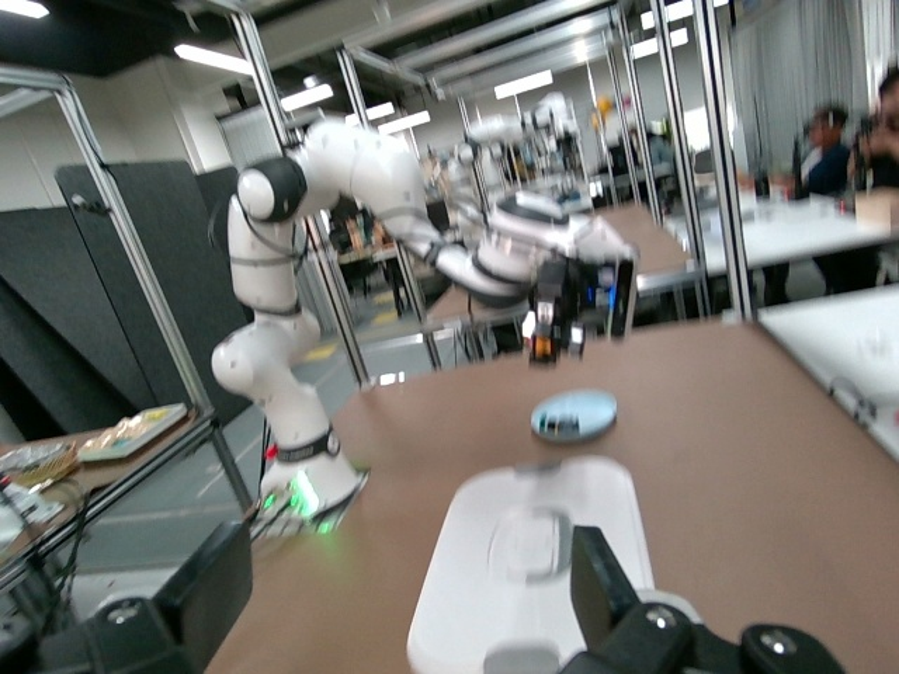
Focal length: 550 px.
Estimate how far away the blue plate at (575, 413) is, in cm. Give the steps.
Physical span ≈ 18.5 cm
Edges: (531, 416), (615, 416)
Span in pixels = 615 − 531 = 84 px
Depth = focal length × physical span / span in pixels = 550 × 18.5 / 84 = 121.1 cm
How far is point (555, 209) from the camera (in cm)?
66.8
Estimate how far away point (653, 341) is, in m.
1.486
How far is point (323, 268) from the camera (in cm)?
164.9
